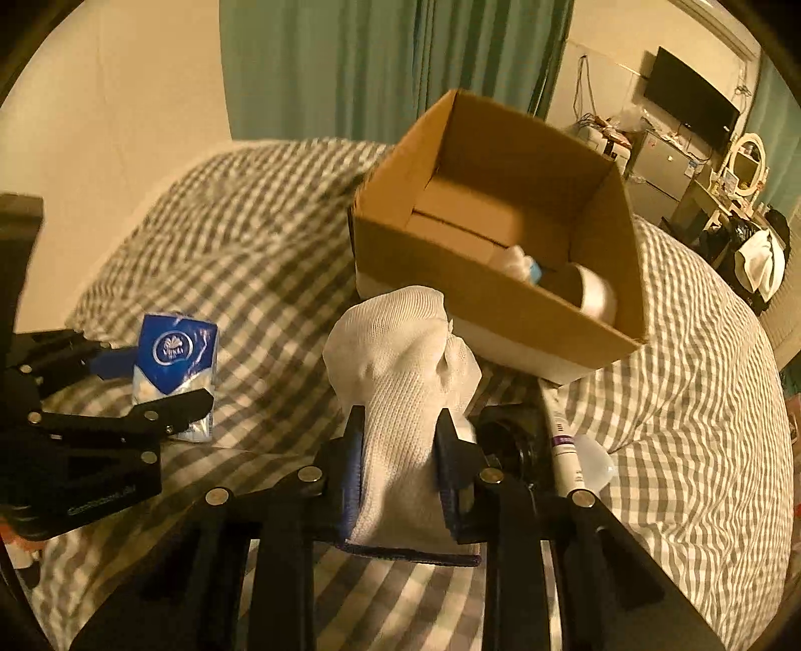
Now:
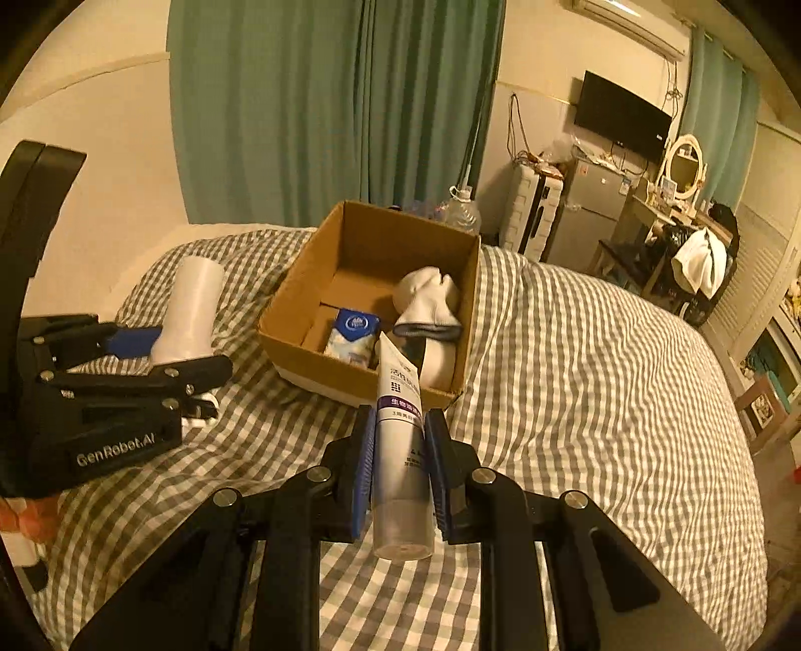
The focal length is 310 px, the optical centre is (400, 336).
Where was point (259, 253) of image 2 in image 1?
[323, 157]
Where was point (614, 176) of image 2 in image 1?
[681, 155]
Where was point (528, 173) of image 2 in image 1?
[596, 135]
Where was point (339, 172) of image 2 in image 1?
[394, 109]
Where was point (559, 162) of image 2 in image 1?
[627, 131]
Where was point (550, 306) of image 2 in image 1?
[661, 265]
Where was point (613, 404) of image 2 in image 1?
[719, 387]
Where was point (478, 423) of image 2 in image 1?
[610, 389]
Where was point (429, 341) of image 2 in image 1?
[586, 273]
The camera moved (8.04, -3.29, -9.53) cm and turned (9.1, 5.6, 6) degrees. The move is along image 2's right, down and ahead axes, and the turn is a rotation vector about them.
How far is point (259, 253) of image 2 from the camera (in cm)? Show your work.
Match in image 1: (323, 157)
Lens distortion: too large to triangulate
Estimated depth: about 49.3 cm
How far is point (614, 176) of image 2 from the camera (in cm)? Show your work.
Match in image 1: (681, 155)
Lens distortion: too large to triangulate
Estimated depth: about 133.9 cm
